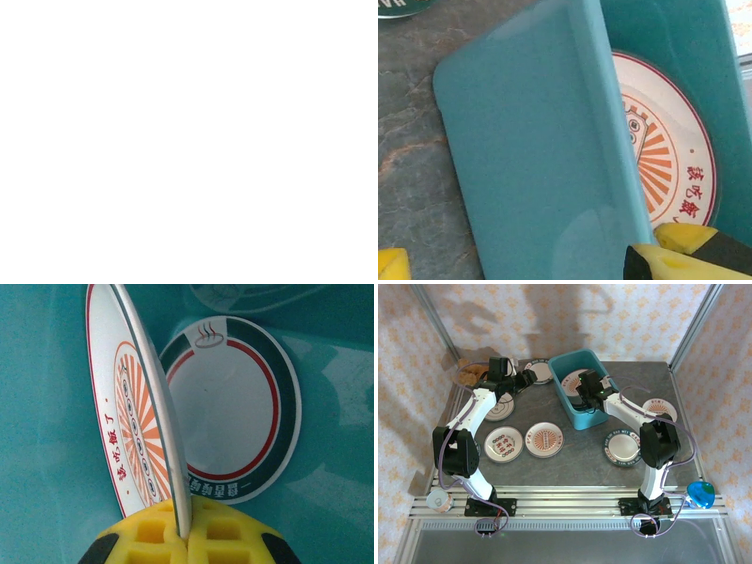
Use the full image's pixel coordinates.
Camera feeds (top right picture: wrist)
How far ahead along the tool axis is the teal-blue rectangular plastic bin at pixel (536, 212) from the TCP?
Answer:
~4.9 inches
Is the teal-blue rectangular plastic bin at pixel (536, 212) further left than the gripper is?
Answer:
Nope
